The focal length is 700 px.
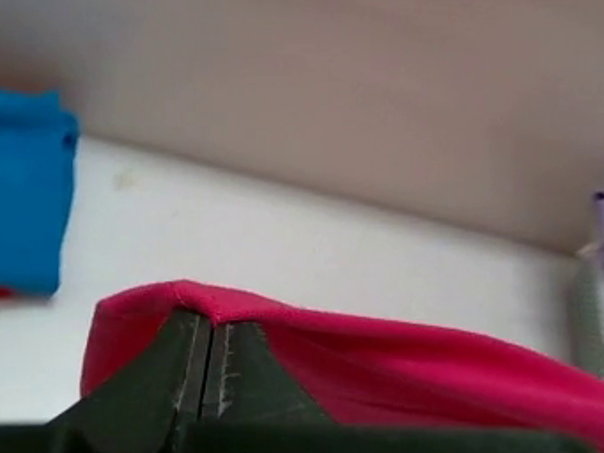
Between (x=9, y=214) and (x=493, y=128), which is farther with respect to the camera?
(x=493, y=128)

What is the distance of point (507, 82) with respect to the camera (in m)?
0.734

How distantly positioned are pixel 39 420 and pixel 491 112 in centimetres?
54.7

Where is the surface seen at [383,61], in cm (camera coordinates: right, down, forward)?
(8.1, -16.7, 71.3)

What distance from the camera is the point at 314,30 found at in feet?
2.249

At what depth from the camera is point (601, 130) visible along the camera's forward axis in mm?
785

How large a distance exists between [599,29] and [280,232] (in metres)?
0.380

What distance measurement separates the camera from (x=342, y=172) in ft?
2.737

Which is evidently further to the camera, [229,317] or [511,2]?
[511,2]

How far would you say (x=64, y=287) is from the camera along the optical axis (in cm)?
65.6

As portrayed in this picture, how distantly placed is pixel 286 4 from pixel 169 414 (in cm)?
62.5

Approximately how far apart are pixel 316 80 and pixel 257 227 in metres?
0.176

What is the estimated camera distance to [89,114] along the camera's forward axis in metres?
0.762

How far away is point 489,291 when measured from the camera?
85.4 cm

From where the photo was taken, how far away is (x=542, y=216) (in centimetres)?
89.4

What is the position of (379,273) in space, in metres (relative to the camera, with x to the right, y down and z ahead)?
(0.088, 0.054, 0.811)

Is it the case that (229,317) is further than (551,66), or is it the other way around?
(551,66)

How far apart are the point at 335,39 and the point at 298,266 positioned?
9.67 inches

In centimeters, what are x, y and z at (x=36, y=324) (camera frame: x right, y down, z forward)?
(-24.5, 9.1, 62.2)

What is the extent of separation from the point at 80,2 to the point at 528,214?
0.586 m

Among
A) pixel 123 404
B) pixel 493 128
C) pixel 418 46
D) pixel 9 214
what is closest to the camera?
pixel 123 404

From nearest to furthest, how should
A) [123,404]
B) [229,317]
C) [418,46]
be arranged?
1. [123,404]
2. [229,317]
3. [418,46]

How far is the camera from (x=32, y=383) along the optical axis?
0.589 metres
